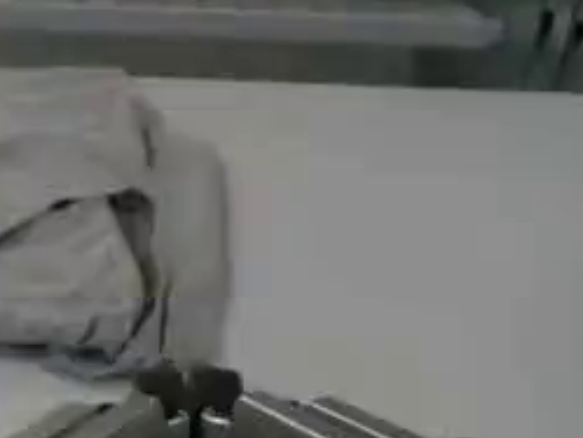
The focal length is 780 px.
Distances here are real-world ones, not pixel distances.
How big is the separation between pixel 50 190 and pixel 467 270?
0.191 metres

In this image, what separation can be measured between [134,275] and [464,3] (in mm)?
1054

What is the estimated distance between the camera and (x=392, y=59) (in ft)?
4.861

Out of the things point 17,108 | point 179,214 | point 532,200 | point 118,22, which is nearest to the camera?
point 179,214

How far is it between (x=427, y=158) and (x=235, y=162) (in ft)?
0.380

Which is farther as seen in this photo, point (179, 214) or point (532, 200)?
point (532, 200)

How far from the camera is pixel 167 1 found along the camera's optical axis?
1.124 meters

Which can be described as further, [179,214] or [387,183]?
[387,183]

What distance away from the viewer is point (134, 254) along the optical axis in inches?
12.80

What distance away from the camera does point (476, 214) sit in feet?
1.342

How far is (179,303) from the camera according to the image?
0.978ft

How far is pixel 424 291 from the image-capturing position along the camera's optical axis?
0.335m

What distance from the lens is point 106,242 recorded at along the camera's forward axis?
320mm

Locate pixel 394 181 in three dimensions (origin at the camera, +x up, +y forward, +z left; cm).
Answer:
(2.0, 43.8, -5.4)

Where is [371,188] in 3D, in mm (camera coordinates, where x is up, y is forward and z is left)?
(16, 425, -41)

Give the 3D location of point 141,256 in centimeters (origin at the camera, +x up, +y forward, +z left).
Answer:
(-1.6, 32.7, 6.5)

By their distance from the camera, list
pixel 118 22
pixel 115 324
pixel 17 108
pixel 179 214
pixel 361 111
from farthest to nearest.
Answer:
pixel 118 22 > pixel 361 111 > pixel 17 108 > pixel 179 214 > pixel 115 324

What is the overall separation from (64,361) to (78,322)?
0.049 ft

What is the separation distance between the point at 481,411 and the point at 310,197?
16.7 cm

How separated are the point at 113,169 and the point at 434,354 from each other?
0.175 m

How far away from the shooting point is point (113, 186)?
1.176ft

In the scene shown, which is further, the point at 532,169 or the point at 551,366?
the point at 532,169

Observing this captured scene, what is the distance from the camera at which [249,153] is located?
1.498ft
